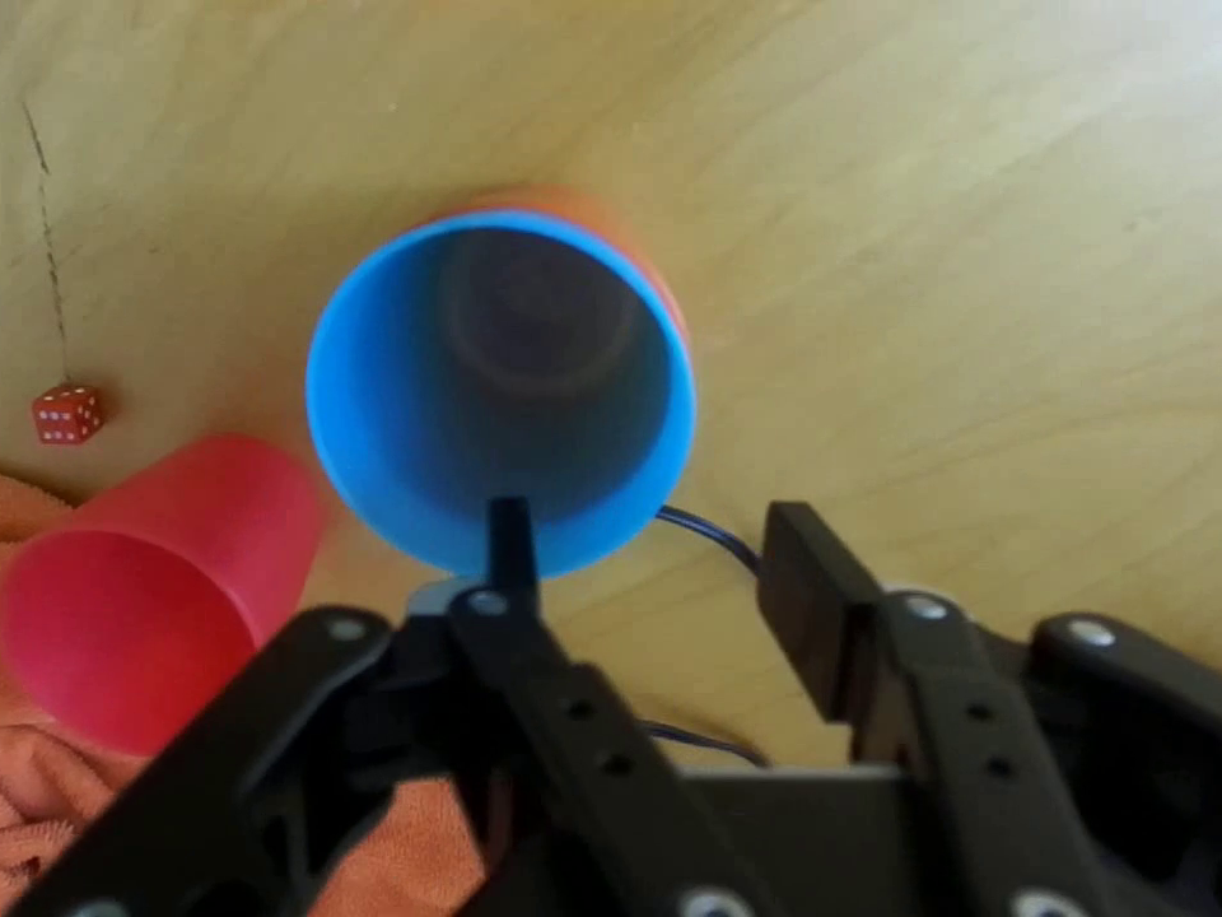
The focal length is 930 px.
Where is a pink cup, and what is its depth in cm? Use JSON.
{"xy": [149, 590], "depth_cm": 30.2}
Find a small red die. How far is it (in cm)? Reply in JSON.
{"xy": [70, 405], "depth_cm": 30.4}
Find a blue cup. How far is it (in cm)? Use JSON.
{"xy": [500, 383], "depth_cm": 26.8}
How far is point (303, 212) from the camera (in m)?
0.28
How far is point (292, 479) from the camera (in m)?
0.30
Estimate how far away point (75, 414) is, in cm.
30.3
